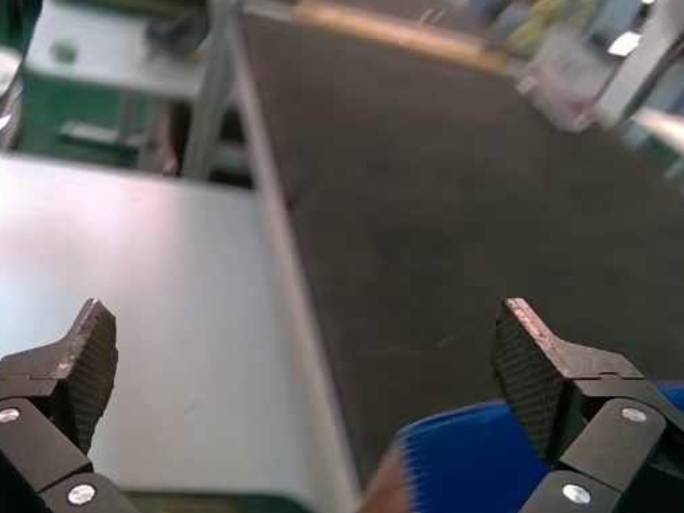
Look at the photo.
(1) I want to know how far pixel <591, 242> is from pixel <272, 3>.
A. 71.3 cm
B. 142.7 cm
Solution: A
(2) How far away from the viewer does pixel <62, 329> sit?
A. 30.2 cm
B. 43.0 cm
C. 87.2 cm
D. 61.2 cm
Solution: D
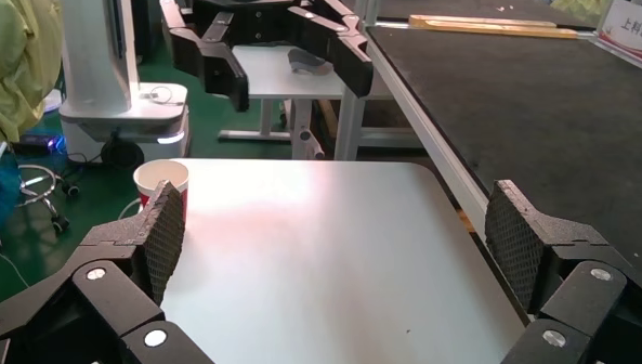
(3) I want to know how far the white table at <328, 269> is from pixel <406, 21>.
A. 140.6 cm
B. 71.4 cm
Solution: B
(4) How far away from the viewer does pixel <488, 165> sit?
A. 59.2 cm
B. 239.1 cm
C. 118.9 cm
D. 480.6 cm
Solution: A
